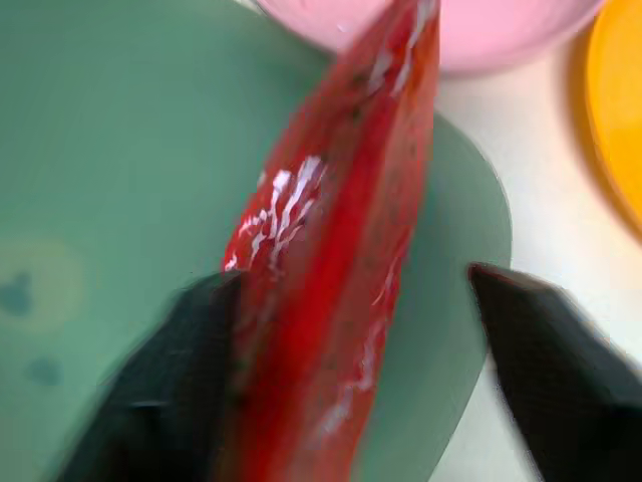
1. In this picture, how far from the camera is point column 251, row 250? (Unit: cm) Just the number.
11.3
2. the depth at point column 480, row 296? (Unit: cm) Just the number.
9.4
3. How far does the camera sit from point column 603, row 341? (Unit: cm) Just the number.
6.7
